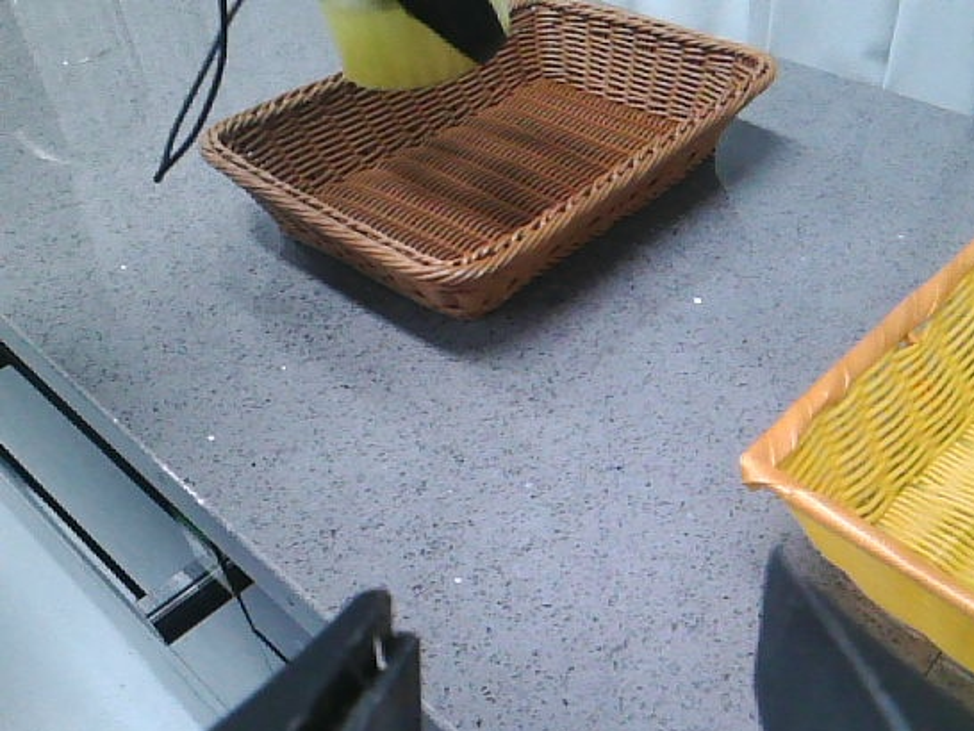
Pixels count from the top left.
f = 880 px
Q1. How far must I translate sideways so my jaws align with the yellow basket @ column 940, row 464?
A1. right by 17.4 centimetres

Q2. From this vantage point, how far off is the yellow basket @ column 940, row 464?
A2. roughly 42.1 centimetres

